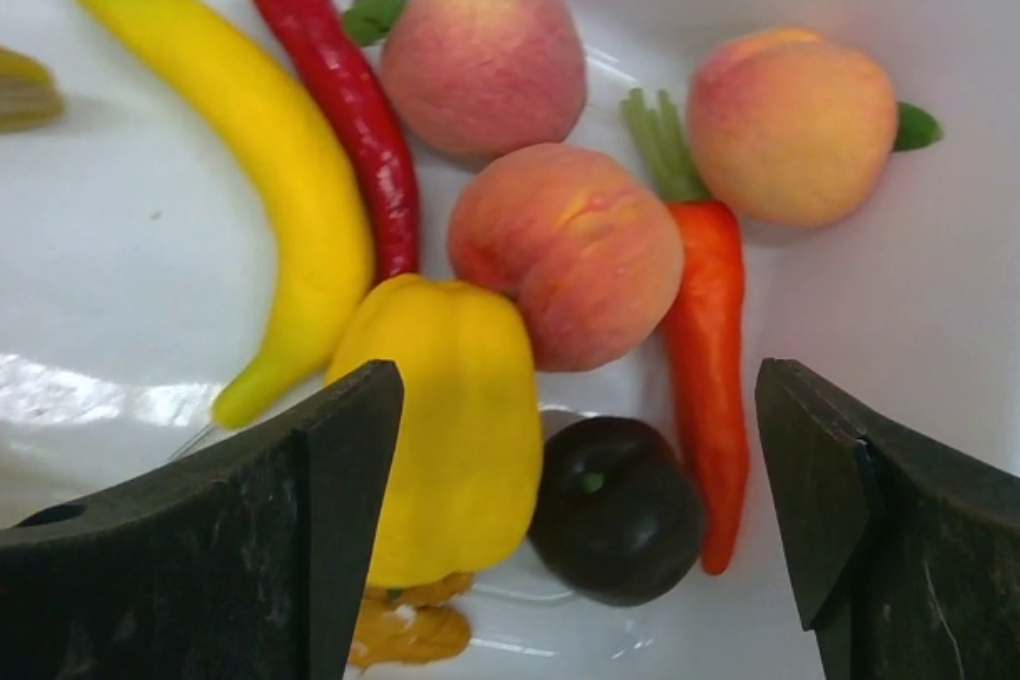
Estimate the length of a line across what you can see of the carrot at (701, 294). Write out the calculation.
Physical size ≈ 17.6 cm
Edges: (667, 93), (740, 518)
Size in the image = √((740 − 667)² + (518 − 93)²) = 431 px
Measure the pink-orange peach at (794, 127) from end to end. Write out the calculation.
Physical size ≈ 7.4 cm
Edges: (688, 97), (889, 155)
Size in the image = √((889 − 688)² + (155 − 97)²) = 209 px
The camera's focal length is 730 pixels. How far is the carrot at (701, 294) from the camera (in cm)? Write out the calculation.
Depth = focal length × physical size / size in the image = 730 × 17.6 / 431 = 29.8 cm
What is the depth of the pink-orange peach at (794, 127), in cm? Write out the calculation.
Depth = focal length × physical size / size in the image = 730 × 7.4 / 209 = 25.8 cm
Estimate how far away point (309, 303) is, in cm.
23.2
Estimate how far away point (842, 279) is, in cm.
27.0
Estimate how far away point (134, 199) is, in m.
0.24
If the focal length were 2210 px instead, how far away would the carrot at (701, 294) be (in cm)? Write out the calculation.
Depth = focal length × physical size / size in the image = 2210 × 17.6 / 431 = 90.2 cm
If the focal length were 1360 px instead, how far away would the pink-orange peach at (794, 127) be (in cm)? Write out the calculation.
Depth = focal length × physical size / size in the image = 1360 × 7.4 / 209 = 48.2 cm
